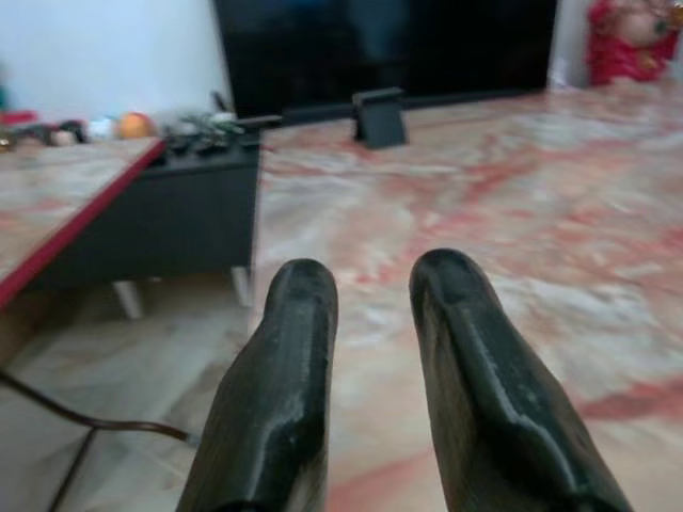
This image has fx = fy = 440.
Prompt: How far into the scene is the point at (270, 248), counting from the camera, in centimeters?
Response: about 41 cm

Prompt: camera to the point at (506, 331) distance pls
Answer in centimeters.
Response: about 7 cm

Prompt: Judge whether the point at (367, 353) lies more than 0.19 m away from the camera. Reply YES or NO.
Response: YES

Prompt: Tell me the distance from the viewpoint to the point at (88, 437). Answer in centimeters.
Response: about 94 cm

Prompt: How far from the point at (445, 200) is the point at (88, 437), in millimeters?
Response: about 946 mm

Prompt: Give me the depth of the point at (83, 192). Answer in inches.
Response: about 24 in

